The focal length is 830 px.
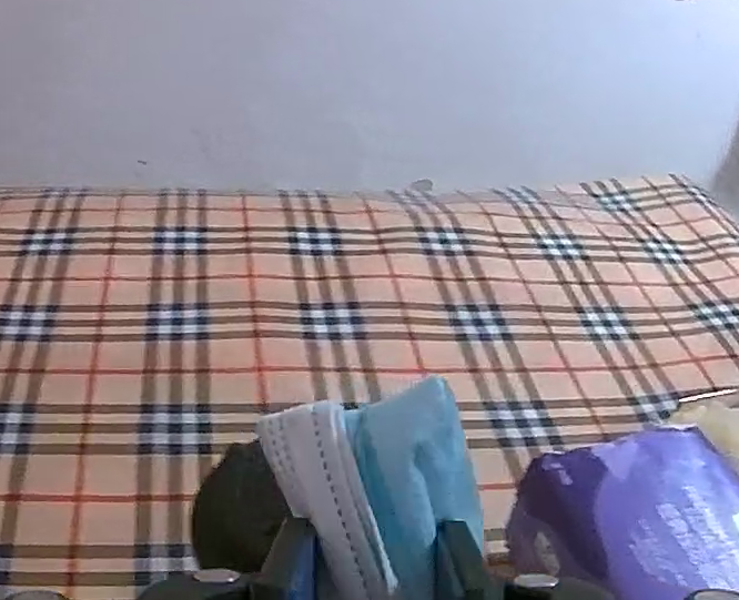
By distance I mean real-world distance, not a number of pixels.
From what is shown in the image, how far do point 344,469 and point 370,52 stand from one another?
976 mm

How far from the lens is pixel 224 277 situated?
55.5 cm

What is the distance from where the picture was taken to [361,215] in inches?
25.50

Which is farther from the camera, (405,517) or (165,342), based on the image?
(165,342)

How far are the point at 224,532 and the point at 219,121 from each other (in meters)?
0.917

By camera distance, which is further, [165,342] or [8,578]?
[165,342]

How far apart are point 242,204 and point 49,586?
369mm

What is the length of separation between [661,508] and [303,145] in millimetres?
872

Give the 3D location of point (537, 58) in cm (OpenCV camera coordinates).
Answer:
(22.8, -33.2, 108.8)

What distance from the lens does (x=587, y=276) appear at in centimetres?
61.6

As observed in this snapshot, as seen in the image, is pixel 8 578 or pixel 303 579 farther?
pixel 8 578

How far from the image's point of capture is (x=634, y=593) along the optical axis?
0.283m

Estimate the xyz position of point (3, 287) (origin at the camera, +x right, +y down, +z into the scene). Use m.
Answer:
(-0.242, -0.011, 0.514)

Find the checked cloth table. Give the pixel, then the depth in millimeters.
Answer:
(43, 351), 468 millimeters

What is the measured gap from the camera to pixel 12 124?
102.7 centimetres

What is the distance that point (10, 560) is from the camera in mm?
342

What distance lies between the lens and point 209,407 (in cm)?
44.5

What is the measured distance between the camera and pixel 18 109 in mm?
1017
